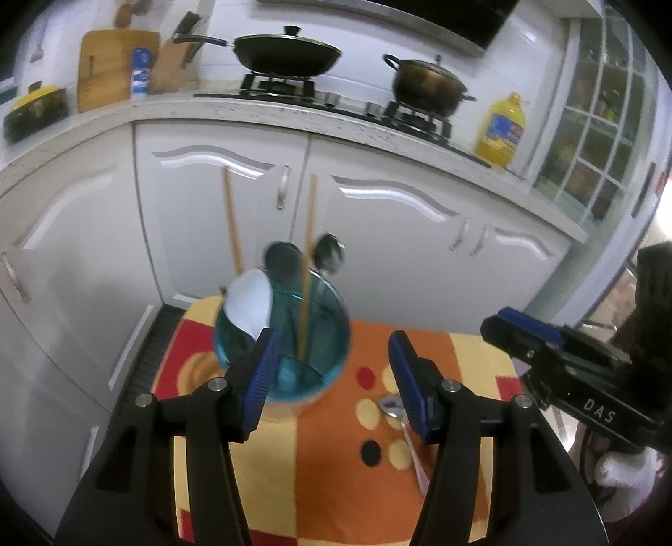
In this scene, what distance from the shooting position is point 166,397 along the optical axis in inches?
9.44

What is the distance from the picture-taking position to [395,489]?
0.219 metres

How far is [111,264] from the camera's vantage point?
486mm

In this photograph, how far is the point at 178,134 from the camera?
17.61 inches

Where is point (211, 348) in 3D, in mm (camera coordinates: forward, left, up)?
(311, 162, -98)

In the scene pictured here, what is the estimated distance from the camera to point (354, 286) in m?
0.736

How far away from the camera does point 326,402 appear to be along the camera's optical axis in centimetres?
29.6

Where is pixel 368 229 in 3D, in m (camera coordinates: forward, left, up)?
(0.614, -0.087, 0.109)

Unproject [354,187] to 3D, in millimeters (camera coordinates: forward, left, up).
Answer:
(549, -50, 194)

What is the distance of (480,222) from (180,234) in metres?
0.809

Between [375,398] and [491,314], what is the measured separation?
732 mm

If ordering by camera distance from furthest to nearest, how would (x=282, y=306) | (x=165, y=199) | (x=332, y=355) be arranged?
(x=165, y=199) → (x=282, y=306) → (x=332, y=355)

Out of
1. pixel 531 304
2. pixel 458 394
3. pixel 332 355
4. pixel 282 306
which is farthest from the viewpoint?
pixel 531 304

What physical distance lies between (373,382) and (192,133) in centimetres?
60.1

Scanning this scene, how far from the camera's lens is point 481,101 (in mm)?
787

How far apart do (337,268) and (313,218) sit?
0.386m

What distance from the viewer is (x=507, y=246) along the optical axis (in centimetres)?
62.4

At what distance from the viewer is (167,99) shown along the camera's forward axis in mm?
417

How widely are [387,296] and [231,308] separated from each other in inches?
23.86

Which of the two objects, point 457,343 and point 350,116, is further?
point 350,116

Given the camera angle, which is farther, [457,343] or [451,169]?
[451,169]

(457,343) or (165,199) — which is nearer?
(457,343)

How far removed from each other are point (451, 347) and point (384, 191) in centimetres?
35.7
